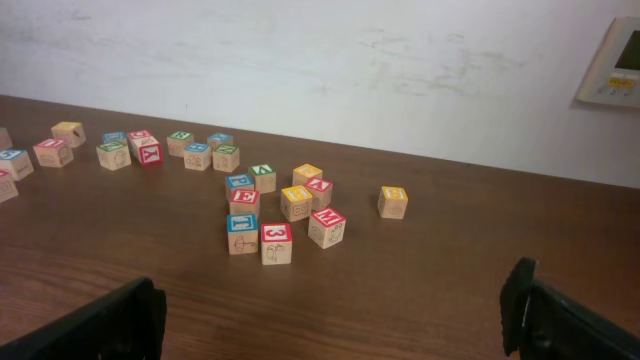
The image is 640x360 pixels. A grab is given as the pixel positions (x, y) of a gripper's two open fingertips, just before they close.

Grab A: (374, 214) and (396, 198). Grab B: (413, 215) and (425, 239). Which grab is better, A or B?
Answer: A

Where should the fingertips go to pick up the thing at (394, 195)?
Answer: [[370, 205], [408, 208]]

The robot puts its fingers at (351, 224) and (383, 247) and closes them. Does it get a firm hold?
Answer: No

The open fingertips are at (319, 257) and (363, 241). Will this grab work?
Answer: No

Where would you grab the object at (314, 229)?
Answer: [[305, 241], [346, 226]]

